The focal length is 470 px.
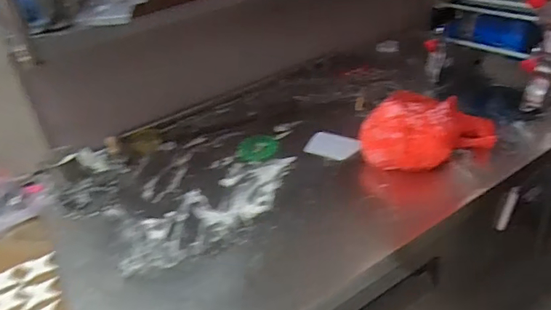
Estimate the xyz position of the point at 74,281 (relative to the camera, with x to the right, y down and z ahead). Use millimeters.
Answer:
(-382, 241, 889)

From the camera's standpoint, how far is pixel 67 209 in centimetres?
109.3

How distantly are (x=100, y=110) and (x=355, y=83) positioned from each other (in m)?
0.78

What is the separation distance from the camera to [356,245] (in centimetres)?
87.2

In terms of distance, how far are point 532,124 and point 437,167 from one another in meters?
0.34

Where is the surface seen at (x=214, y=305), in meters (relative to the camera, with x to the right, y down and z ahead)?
(-0.108, 0.267, 0.830)

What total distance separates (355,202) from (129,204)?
520 mm

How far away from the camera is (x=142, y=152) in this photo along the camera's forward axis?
129.9cm

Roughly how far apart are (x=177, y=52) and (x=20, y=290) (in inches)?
30.70

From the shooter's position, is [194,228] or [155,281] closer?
[155,281]

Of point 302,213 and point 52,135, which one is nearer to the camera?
point 302,213

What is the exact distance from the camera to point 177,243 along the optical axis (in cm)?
94.9

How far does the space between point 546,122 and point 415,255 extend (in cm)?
60.1

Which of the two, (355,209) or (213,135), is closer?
(355,209)

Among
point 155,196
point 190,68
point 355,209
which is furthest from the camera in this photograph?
point 190,68

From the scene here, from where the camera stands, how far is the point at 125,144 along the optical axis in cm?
129.5

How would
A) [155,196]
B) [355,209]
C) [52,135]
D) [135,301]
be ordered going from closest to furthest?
[135,301] → [355,209] → [155,196] → [52,135]

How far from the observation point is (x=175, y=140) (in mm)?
1364

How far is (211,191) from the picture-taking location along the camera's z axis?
3.619ft

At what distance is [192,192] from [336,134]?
418 mm

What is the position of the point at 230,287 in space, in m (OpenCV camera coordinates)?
(-0.083, 0.243, 0.858)

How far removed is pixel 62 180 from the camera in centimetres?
119.4

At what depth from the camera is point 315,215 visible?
95.9 centimetres
